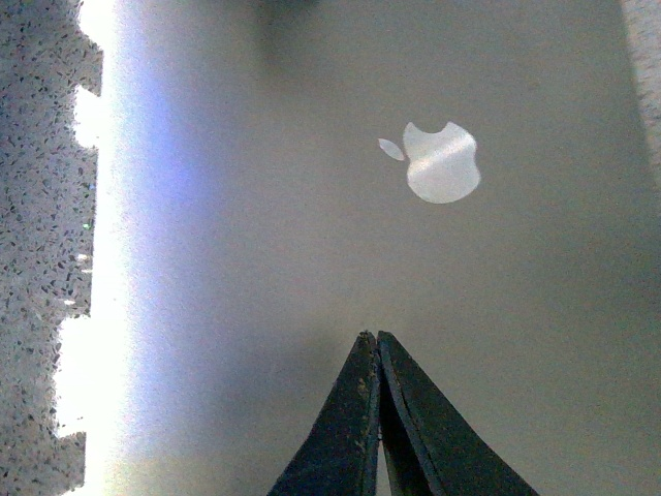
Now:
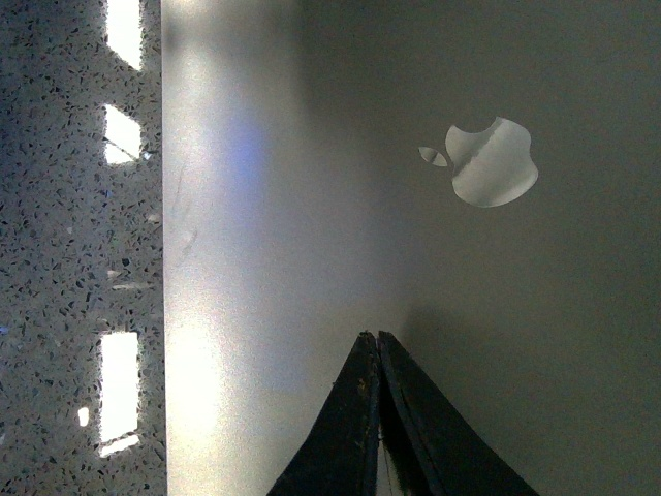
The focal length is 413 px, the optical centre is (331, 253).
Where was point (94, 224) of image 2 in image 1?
[76, 213]
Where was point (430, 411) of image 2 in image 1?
on the gripper
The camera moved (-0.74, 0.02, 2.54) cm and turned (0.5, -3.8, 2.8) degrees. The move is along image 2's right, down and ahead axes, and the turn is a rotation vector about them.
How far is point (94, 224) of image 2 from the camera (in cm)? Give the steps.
Same point in image 1: (76, 213)
Lens distortion: small
Without the rotation = (76, 213) rotated by (-0.5, 3.8, -2.8) degrees = (111, 229)
Parallax in x = 111 − 94 = 17 px
Pixels from centre = 111 − 331 = -220 px
Depth = (focal length × move right − pixels from centre × move ahead) ÷ parallax = (413 × (-0.74) − (-220) × 2.54) ÷ 17 = (-305.62 − (-558.8)) ÷ 17 = 253.18 ÷ 17 = 14.9 cm
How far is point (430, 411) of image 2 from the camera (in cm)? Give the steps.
Same point in image 1: it moves with the camera, so can't triangulate
Depth ≈ 7.1 cm
